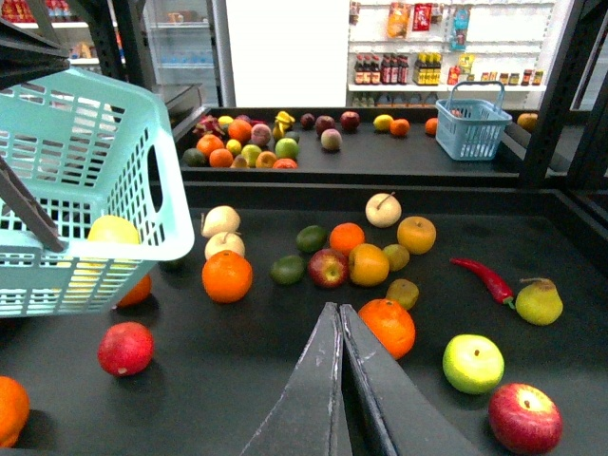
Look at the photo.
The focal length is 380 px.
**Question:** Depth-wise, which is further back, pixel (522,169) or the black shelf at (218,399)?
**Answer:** pixel (522,169)

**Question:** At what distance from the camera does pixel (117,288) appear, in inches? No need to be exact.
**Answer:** about 17 inches

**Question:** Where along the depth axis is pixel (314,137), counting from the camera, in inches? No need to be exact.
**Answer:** about 61 inches

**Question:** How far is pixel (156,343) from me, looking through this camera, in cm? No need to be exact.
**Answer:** about 65 centimetres

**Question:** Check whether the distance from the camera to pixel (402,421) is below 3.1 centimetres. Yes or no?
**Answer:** no

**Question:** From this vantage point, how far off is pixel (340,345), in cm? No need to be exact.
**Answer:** about 8 centimetres

